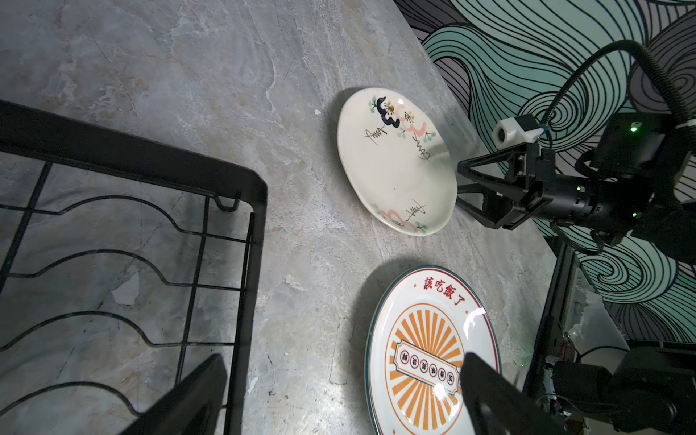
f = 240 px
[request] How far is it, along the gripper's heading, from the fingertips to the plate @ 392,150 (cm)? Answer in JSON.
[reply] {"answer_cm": 28.8}
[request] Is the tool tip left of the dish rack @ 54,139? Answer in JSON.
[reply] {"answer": false}
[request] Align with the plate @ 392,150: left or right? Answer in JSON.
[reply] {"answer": "right"}
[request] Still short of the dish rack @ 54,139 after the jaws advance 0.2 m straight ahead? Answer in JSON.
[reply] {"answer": false}
